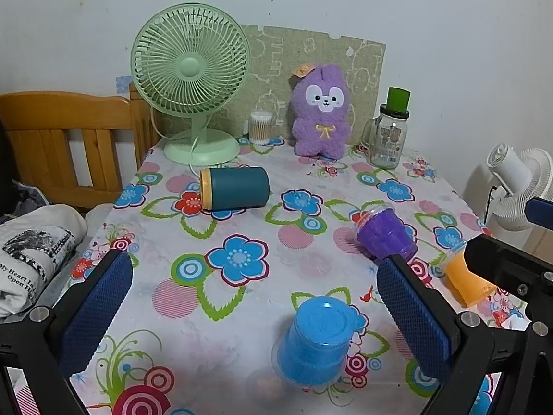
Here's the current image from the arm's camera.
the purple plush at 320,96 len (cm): 22
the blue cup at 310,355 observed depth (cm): 21
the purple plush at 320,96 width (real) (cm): 13
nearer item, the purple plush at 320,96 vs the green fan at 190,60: green fan
